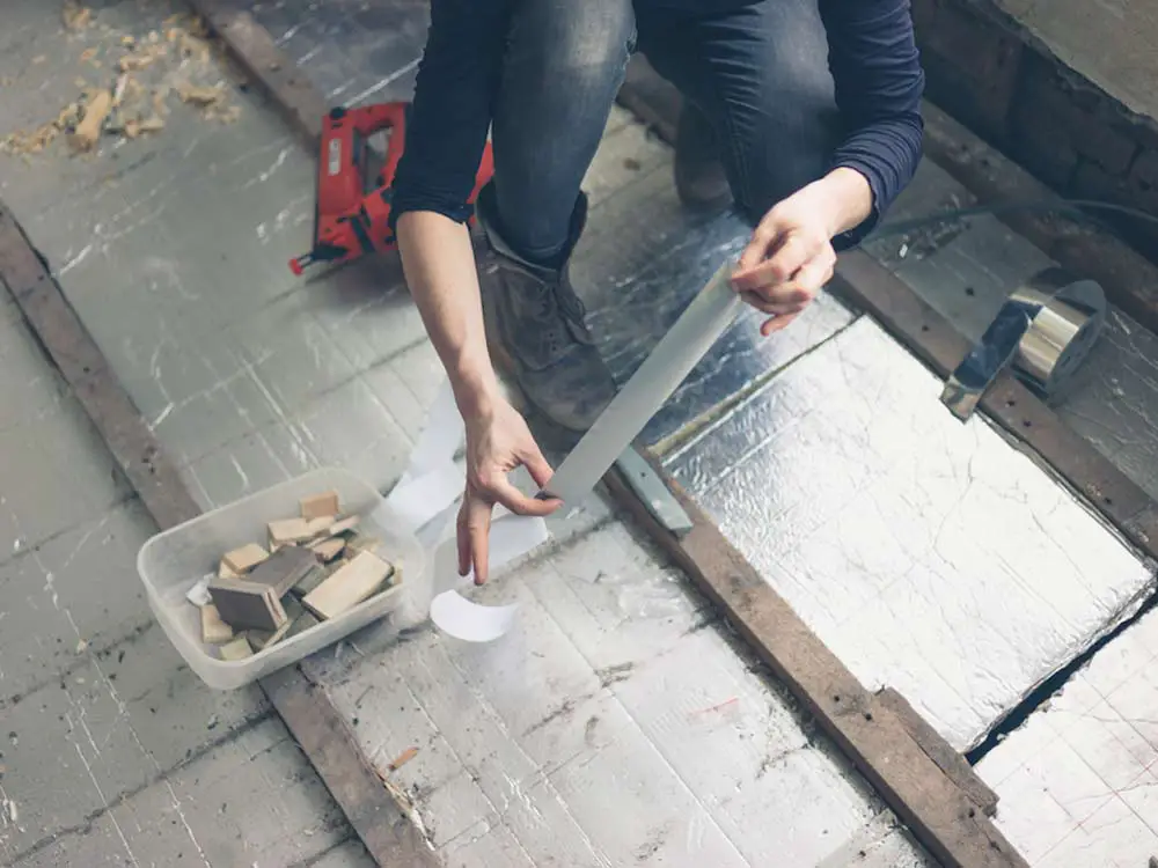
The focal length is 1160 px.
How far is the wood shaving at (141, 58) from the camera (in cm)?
227.7
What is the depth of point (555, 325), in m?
1.744
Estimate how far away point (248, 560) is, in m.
1.636
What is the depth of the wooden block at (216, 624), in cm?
158.4
